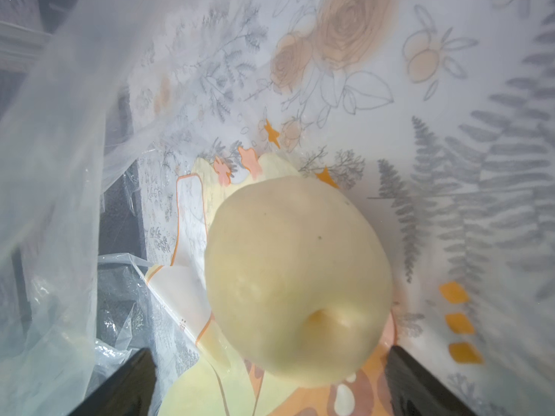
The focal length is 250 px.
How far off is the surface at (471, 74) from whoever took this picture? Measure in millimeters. 90 millimetres
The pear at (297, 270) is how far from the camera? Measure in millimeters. 89 millimetres
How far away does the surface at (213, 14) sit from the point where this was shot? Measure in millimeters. 210 millimetres
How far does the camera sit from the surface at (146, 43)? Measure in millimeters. 350 millimetres
